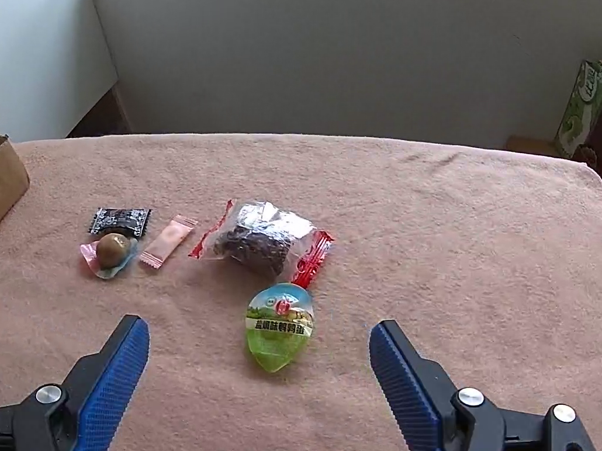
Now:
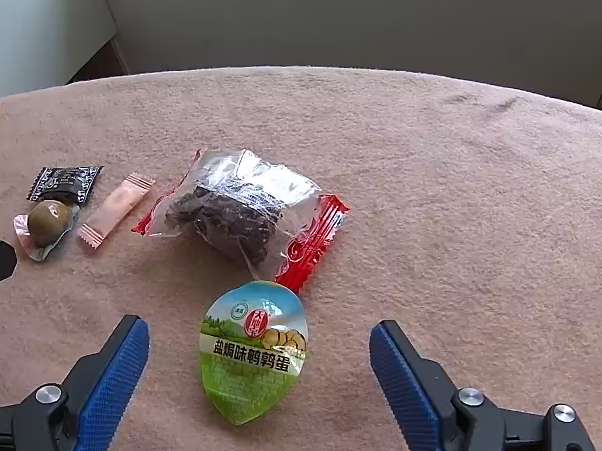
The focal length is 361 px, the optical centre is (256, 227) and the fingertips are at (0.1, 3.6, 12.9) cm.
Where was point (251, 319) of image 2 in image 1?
[279, 305]
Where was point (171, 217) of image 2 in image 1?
[218, 246]
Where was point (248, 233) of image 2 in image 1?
[273, 255]
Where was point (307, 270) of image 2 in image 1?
[309, 277]
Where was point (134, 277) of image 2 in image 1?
[189, 287]
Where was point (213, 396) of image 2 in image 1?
[257, 355]
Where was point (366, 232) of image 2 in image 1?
[345, 254]
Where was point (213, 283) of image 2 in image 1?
[249, 288]
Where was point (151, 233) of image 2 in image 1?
[203, 257]
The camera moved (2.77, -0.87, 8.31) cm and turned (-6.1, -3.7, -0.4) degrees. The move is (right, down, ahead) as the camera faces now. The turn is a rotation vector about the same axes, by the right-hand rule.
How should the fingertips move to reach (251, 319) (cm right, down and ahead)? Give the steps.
Match in image 1: (279, 305)
Lens distortion: small
With the camera's turn undone = (279, 305) rotated by (6.1, 3.7, 0.4) degrees = (302, 266)
Parallax in y = 266 − 319 = -53 px
Pixels from centre = 266 − 227 = 39 px
Depth = (focal length × move down − pixels from centre × move ahead) ÷ parallax = (361 × (-0.87) − 39 × 8.31) ÷ (-53) = (-314.07 − 324.09) ÷ (-53) = -638.16 ÷ (-53) = 12.0 cm
Right of the camera = (x − centre x) × depth ÷ focal length = (251 − 256) × 12.0 ÷ 361 = -0.2 cm
Down from the camera = (y − centre y) × depth ÷ focal length = (319 − 227) × 12.0 ÷ 361 = 3.1 cm
From the fingertips = (right, down, depth) − fingertips = (-0.2, 3.1, 12.0) − (0.1, 3.6, 12.9) = (-0.3, -0.5, -0.9) cm
Between the fingers? yes
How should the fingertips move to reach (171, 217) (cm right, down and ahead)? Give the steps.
Match in image 1: (218, 246)
Lens distortion: small
With the camera's turn undone = (218, 246) rotated by (6.1, 3.7, 0.4) degrees = (241, 207)
Parallax in x = 241 − 171 = 70 px
Pixels from centre = 241 − 256 = -15 px
Depth = (focal length × move right − pixels from centre × move ahead) ÷ parallax = (361 × 2.77 − (-15) × 8.31) ÷ 70 = (999.97 − (-124.65)) ÷ 70 = 1124.62 ÷ 70 = 16.1 cm
Right of the camera = (x − centre x) × depth ÷ focal length = (171 − 256) × 16.1 ÷ 361 = -3.8 cm
Down from the camera = (y − centre y) × depth ÷ focal length = (217 − 227) × 16.1 ÷ 361 = -0.4 cm
From the fingertips = (right, down, depth) − fingertips = (-3.8, -0.4, 16.1) − (0.1, 3.6, 12.9) = (-3.9, -4.0, 3.2) cm
Between the fingers? no
